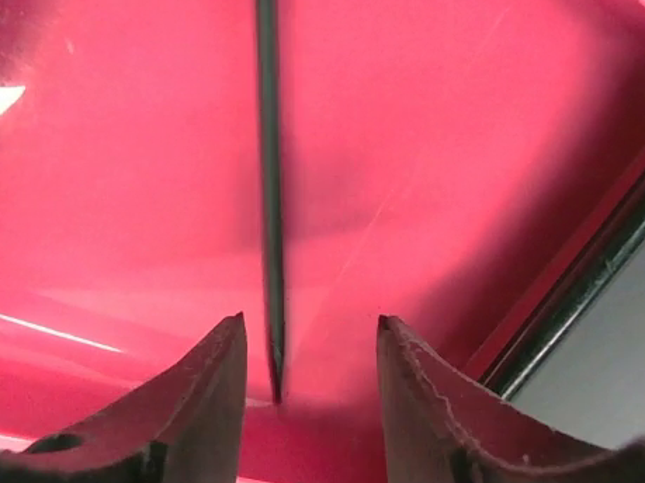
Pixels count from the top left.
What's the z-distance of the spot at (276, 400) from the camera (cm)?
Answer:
around 20.7 centimetres
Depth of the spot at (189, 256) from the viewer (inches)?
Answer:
around 6.7 inches
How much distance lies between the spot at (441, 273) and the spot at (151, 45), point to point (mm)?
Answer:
around 107 millimetres
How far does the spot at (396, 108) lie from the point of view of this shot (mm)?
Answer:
around 163 millimetres
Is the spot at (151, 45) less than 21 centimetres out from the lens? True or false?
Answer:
true
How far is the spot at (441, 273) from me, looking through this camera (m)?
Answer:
around 0.191 metres
